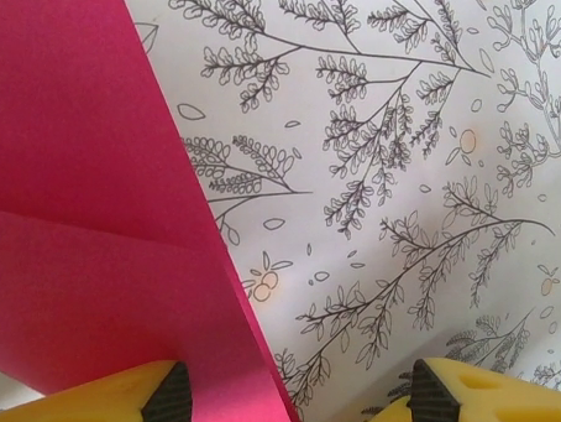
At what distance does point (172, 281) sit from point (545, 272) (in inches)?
7.17

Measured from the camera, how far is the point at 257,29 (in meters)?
0.122

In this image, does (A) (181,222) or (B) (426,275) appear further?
(B) (426,275)

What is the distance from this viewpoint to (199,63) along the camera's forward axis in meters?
0.115

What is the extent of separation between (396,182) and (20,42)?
0.367 ft

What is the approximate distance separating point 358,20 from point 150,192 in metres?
0.085

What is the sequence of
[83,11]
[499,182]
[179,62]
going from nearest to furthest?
[83,11]
[179,62]
[499,182]

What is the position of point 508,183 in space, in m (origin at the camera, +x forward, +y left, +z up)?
(0.190, -0.092, 0.011)

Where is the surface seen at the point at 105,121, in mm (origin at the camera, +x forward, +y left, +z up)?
(88, 32, 16)

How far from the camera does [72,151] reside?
0.285 ft

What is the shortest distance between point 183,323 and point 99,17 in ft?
0.203

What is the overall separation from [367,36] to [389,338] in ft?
0.319

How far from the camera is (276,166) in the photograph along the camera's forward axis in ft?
0.425

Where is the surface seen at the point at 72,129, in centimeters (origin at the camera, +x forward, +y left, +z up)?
(8.6, 3.7, 1.5)

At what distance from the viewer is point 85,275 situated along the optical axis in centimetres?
9.4

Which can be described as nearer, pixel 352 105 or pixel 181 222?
pixel 181 222

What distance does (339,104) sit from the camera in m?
0.139

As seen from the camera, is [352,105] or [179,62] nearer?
[179,62]

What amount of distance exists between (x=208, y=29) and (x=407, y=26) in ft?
0.229

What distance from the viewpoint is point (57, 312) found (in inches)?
3.74

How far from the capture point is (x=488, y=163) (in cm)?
18.2

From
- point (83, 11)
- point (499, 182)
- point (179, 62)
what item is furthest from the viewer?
point (499, 182)

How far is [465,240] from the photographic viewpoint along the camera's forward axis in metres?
0.179
